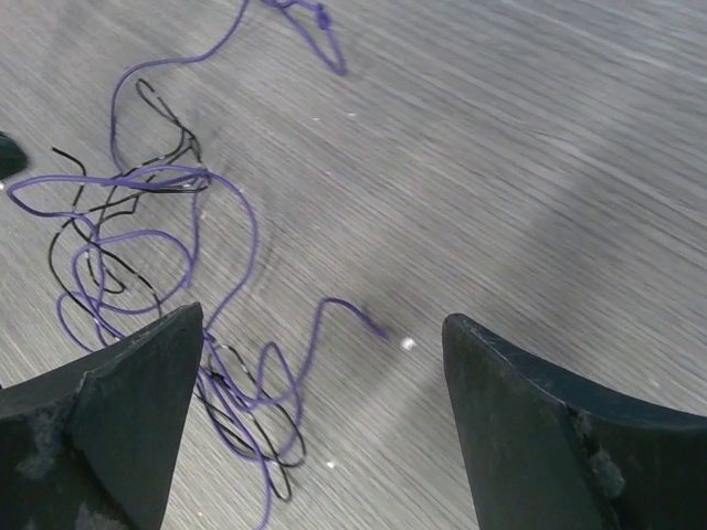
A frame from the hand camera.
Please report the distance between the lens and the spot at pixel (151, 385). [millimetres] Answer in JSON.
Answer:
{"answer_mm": 106}
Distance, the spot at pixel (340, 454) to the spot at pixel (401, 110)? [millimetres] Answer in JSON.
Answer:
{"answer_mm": 142}
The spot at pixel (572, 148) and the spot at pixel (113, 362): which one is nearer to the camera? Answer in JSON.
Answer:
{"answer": "spot at pixel (113, 362)"}
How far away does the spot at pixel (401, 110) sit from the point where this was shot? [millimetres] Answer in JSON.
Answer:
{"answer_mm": 191}
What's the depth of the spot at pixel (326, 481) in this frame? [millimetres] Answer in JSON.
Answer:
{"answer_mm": 200}
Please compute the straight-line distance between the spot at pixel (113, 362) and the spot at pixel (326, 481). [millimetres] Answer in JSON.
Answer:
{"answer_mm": 132}
